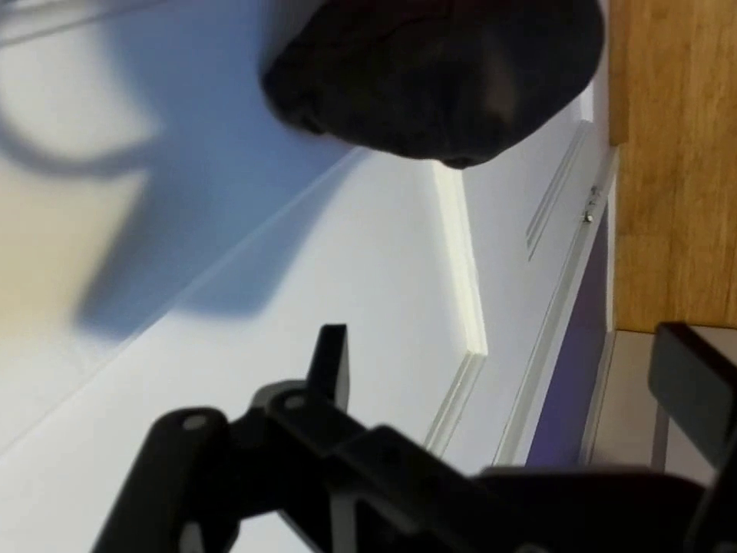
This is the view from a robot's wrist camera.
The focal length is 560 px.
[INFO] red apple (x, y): Not in view.
[INFO] depth at point (653, 146): 1.29 m.
